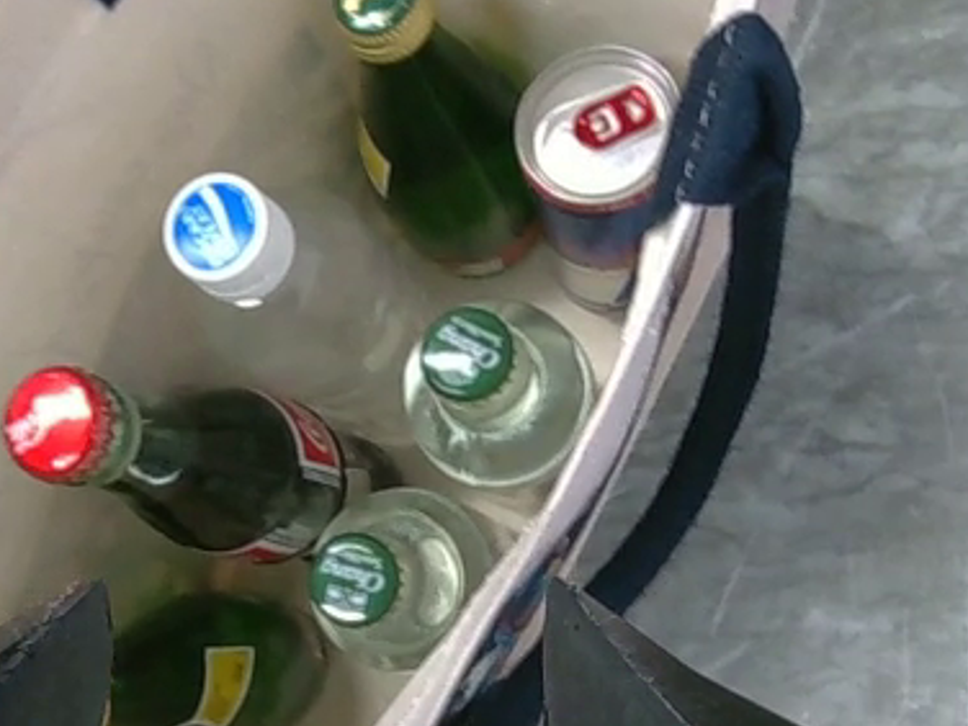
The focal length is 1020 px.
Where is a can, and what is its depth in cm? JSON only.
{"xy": [598, 111], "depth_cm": 31.8}
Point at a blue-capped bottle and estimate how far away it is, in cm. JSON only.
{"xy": [312, 310], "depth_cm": 30.3}
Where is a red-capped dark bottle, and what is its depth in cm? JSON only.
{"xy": [238, 472], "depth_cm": 30.0}
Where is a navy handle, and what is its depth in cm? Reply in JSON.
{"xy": [735, 137], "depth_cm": 18.4}
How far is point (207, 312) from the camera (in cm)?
30.3
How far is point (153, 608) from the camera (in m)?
0.399
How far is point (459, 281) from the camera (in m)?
0.452
